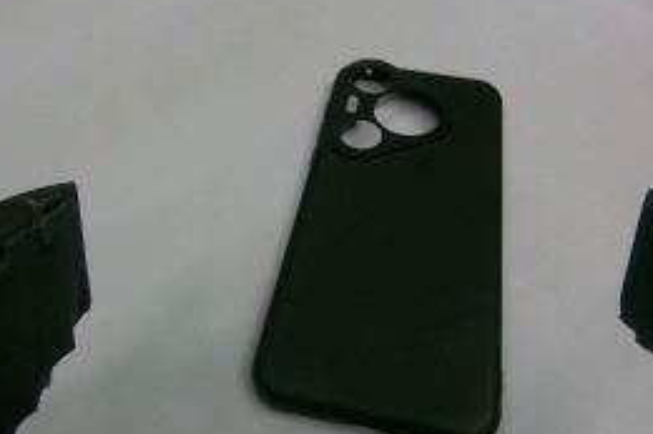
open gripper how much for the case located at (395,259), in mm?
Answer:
Around 75 millimetres, I'd say.
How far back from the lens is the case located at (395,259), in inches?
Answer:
I'd say 7.7 inches.
